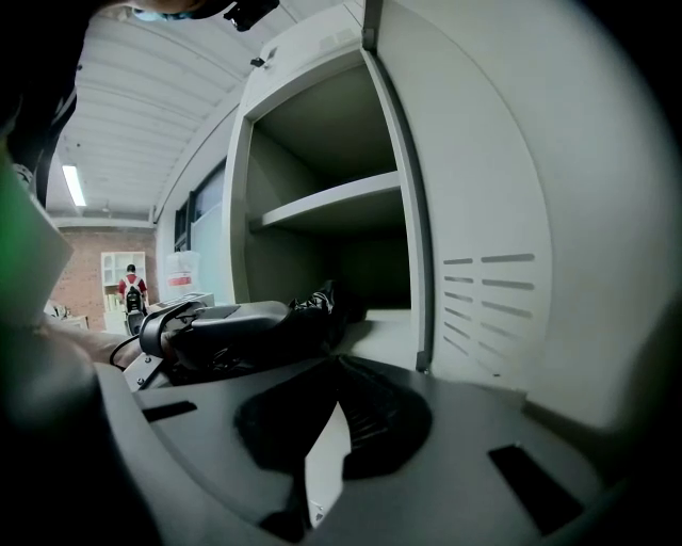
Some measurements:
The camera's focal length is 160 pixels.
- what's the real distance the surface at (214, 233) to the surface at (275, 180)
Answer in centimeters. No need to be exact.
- about 196 centimeters
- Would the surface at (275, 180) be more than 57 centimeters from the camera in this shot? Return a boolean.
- false
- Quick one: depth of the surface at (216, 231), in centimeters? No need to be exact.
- about 162 centimeters
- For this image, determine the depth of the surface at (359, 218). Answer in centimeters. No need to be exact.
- about 29 centimeters
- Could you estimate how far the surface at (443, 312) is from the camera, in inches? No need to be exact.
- about 4 inches
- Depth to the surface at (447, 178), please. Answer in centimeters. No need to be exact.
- about 8 centimeters
